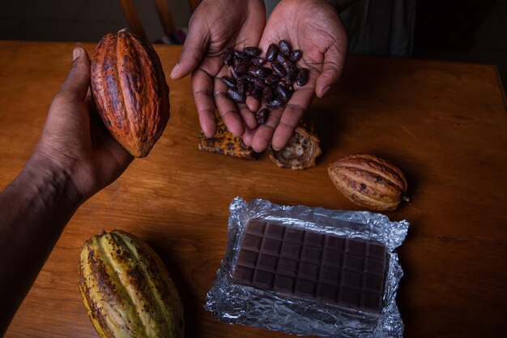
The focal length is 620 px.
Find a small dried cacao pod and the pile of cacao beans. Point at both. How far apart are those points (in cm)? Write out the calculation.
Small dried cacao pod: at (129, 91), depth ≈ 63.4 cm
Pile of cacao beans: at (264, 75), depth ≈ 79.4 cm
Offset in the image plane ≈ 14.5 cm
Depth offset = 79.4 - 63.4 = 16.0 cm
Distance = sqrt(offset in the image plane^2 + depth offset^2) = sqrt(14.5^2 + 16.0^2) = 21.6 cm
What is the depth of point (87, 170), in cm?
66.1
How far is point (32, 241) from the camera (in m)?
0.590
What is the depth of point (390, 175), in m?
0.726
